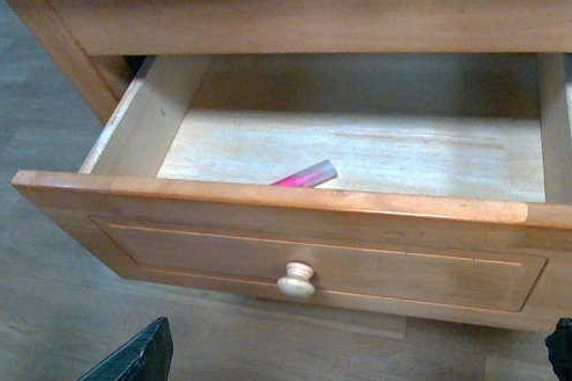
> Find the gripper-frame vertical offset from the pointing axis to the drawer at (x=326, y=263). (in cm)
9.9 down
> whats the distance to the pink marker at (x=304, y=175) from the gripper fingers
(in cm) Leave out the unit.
29.0
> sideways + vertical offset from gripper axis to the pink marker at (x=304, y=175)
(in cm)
1.7 left; 8.6 down
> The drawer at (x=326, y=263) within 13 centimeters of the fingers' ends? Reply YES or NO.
NO.
